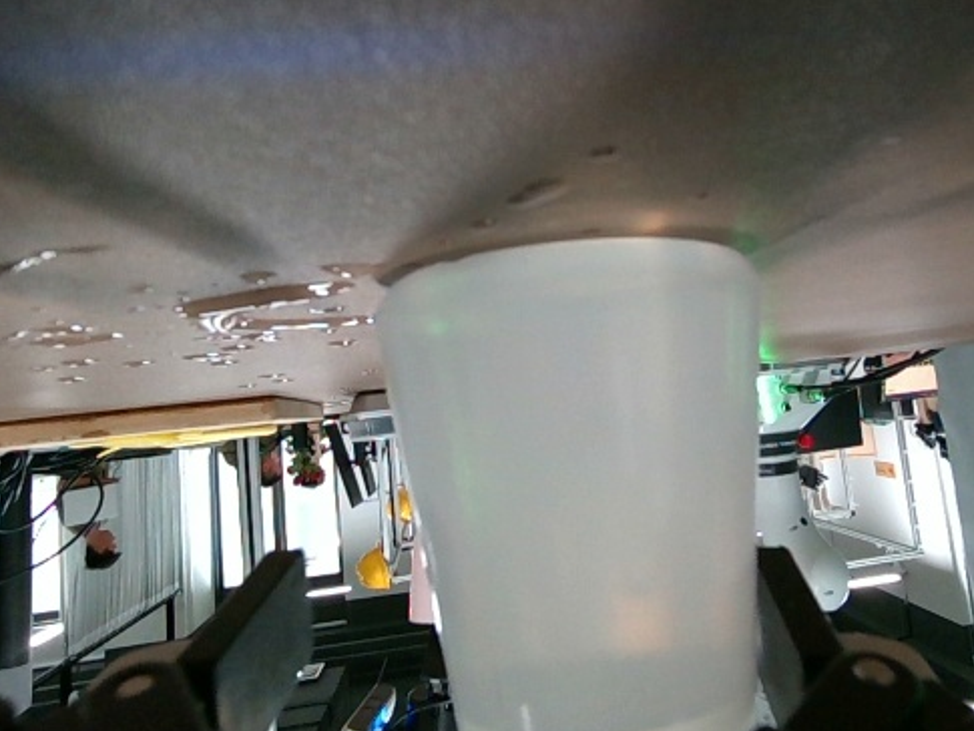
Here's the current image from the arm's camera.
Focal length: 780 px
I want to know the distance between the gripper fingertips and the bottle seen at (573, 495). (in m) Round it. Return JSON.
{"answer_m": 0.06}
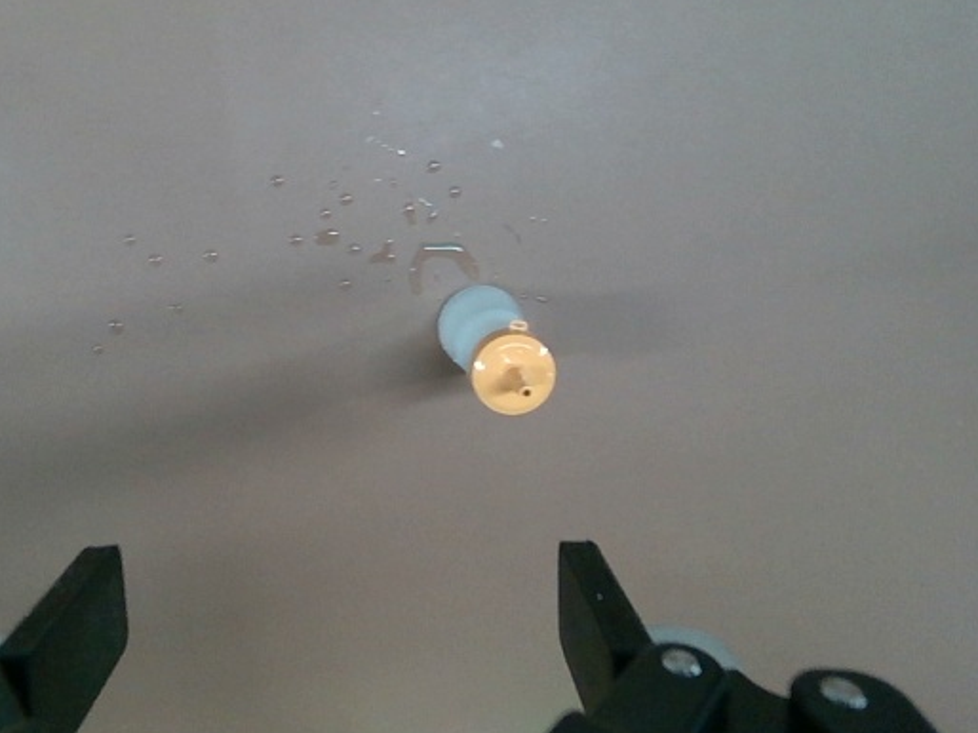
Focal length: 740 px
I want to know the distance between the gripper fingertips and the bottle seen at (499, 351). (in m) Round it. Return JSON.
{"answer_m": 0.31}
